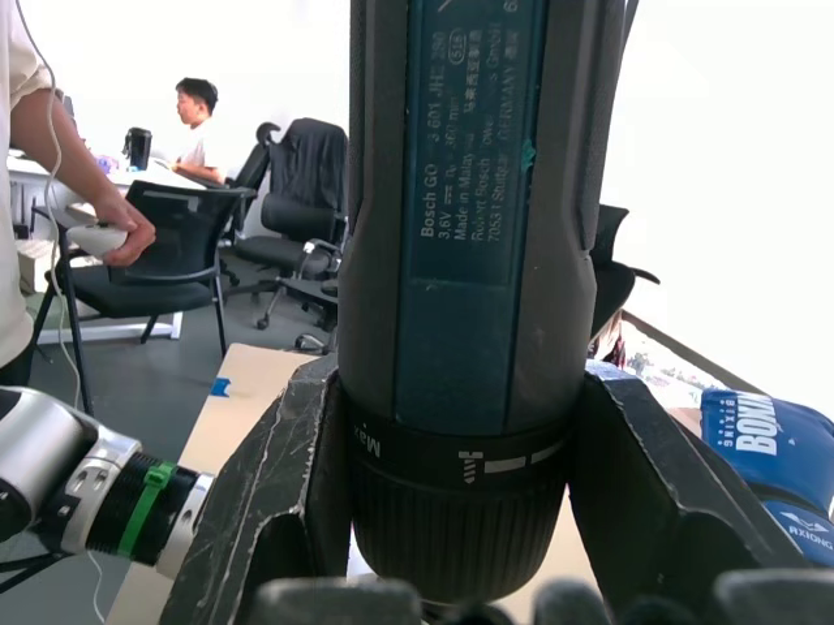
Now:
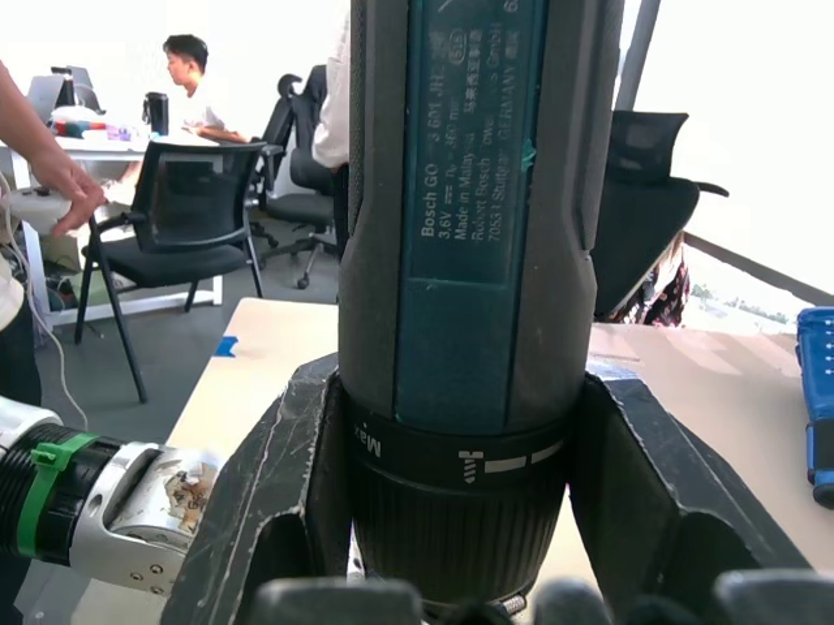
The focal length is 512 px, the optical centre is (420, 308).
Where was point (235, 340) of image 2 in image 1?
[228, 382]
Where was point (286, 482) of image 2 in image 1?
on the gripper
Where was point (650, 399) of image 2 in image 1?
on the gripper
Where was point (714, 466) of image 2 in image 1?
on the gripper
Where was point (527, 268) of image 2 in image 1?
on the gripper
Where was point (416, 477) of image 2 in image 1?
on the gripper
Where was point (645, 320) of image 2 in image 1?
hidden
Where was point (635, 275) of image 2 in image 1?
hidden
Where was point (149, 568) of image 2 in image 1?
hidden
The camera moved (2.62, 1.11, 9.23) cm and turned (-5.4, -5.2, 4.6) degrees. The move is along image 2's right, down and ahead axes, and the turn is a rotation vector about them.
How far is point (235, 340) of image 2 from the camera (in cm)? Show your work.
Same point in image 1: (228, 382)
Lens distortion: small
Corrected for the turn = (228, 382) rotated by (5.4, 5.2, -4.6) degrees = (285, 345)
Disparity in x = 285 - 235 = 50 px
Pixels from centre = 285 - 420 = -135 px
Depth = (focal length * move right - pixels from centre * move ahead) / disparity = (512 * 2.62 - (-135) * 9.23) / 50 = (1341.44 - (-1246.05)) / 50 = 2587.49 / 50 = 51.7 cm
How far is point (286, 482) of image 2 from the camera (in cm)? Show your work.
Same point in image 1: it moves with the camera, so can't triangulate
Depth ≈ 6.0 cm
